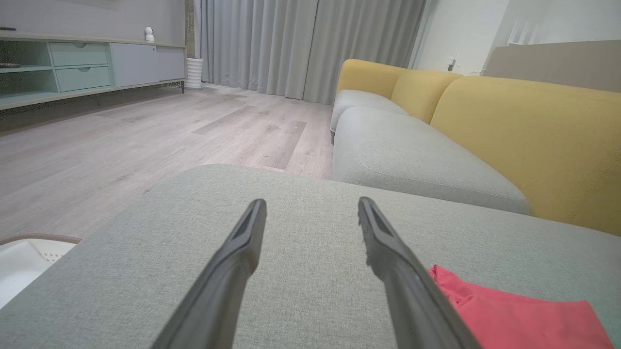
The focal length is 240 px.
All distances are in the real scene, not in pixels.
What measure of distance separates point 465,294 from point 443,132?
1.399 m

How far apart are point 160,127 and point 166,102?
860 millimetres

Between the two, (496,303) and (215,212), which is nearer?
(496,303)

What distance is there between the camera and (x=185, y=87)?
3.009 metres

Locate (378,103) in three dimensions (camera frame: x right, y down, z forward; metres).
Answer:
(0.561, -0.670, 1.957)

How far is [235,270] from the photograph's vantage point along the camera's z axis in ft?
0.239

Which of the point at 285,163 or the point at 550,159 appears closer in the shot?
the point at 550,159

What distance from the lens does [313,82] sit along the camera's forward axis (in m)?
3.685

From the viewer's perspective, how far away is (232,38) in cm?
350.7

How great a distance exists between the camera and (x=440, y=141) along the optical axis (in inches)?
40.19

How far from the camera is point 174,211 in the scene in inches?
13.22

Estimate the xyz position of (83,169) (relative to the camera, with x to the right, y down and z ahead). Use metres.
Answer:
(-1.035, -0.067, 1.041)

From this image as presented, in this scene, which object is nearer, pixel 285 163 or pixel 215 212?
pixel 215 212

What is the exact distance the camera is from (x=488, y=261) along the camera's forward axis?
1.039 ft

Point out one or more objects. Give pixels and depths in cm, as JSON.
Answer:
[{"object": "garment", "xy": [514, 317], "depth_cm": 21.3}]

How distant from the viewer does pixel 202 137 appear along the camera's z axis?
1.621 meters

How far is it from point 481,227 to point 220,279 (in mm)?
462

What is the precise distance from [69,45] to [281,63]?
2.631 meters
